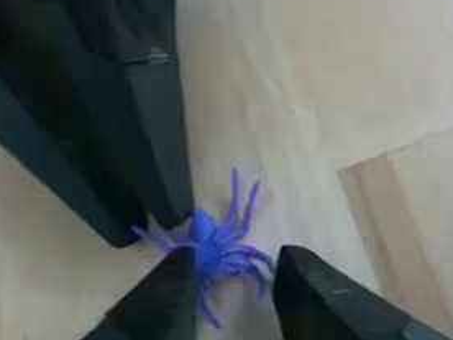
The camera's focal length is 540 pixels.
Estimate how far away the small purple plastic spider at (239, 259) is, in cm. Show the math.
True size: about 2.3 cm
Opposite edges: (199, 209), (265, 291)
Size in pixels = sqrt((265 - 199)^2 + (291 - 209)^2) = 105 px
Depth = focal length * true size / size in pixels = 540 * 2.3 / 105 = 11.8 cm
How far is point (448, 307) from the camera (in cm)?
9.7
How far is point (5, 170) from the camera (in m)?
0.149
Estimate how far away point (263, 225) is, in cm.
11.6
